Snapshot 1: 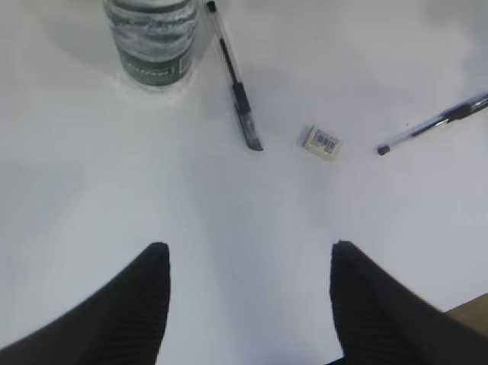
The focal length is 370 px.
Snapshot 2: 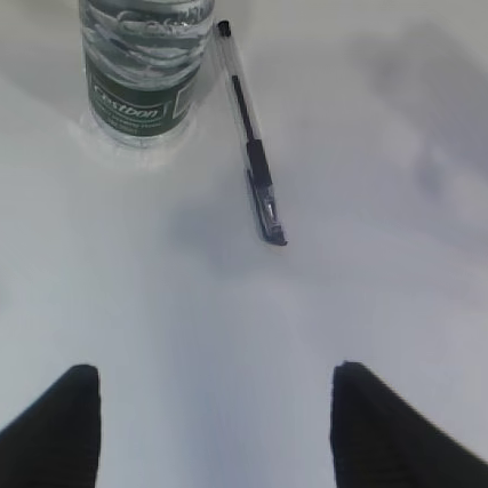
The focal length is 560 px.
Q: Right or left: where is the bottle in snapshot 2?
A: left
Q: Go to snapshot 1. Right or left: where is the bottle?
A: left
